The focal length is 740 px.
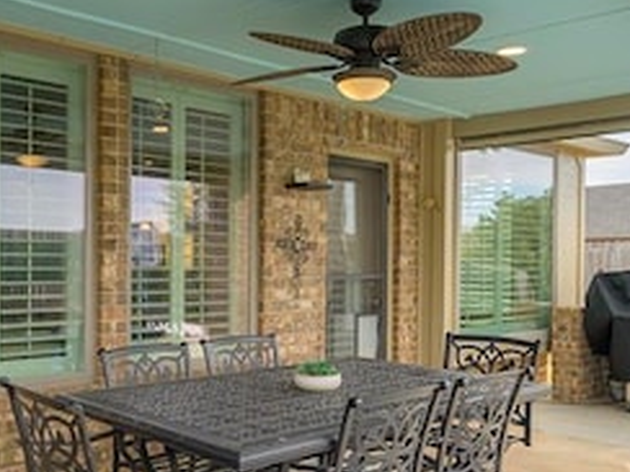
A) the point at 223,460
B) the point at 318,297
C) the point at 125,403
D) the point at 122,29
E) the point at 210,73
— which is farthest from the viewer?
the point at 318,297

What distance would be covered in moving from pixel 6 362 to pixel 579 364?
5.62m

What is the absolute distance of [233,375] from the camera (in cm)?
378

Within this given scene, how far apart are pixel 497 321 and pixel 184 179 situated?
12.8ft

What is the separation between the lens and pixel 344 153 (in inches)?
234

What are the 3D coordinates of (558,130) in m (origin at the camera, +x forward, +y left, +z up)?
(6.00, -1.74, 0.77)

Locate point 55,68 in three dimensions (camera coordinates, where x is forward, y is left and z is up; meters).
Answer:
(4.04, 1.49, 0.95)

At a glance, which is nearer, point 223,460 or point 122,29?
point 223,460

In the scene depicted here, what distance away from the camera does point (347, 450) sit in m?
2.58

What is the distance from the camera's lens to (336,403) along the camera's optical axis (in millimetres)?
3197

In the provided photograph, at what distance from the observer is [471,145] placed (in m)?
6.50

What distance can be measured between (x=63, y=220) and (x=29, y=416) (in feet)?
6.13

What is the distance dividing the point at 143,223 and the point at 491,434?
92.7 inches

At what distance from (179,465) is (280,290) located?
2.05 m

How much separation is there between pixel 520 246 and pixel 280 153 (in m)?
3.38

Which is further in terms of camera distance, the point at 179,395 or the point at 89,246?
the point at 89,246

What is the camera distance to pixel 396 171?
6.44 metres

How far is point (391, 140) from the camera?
20.7 ft

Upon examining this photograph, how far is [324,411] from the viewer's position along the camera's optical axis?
119 inches

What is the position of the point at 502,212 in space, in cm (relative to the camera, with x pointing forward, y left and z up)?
(756, -171, 20)

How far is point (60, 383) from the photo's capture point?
154 inches

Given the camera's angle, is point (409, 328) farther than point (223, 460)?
Yes

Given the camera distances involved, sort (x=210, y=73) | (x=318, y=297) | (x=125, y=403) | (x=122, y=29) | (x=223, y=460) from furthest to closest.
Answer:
(x=318, y=297), (x=210, y=73), (x=122, y=29), (x=125, y=403), (x=223, y=460)
